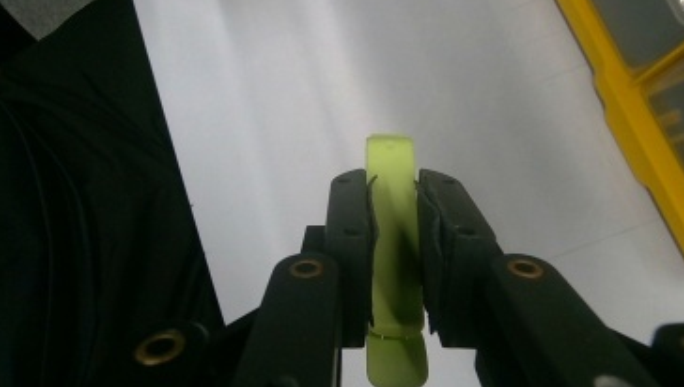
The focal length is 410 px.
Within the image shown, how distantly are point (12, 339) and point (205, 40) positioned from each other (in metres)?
0.261

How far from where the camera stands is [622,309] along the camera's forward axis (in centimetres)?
25.9

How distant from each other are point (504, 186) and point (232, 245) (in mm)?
198

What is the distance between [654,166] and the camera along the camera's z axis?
0.249m

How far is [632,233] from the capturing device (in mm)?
266

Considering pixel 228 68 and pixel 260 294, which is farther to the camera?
pixel 228 68

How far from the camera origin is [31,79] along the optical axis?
0.390 metres

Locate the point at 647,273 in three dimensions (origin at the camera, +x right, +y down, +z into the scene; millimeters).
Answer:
(203, 53, 260)

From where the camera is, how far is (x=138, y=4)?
0.337m

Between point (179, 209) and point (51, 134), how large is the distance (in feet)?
0.441

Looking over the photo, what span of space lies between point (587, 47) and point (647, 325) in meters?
0.192

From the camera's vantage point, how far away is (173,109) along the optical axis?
1.046ft

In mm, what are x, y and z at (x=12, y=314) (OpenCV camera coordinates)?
(-239, 88, 305)

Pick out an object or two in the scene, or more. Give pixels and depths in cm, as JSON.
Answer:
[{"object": "yellow organizer", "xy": [664, 203], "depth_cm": 25.1}, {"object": "yellow-green strip", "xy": [395, 252], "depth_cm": 9.0}]

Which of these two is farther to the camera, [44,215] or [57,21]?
[57,21]

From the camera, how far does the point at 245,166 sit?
306 millimetres

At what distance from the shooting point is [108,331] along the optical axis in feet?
1.120

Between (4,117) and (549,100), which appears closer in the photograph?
(549,100)
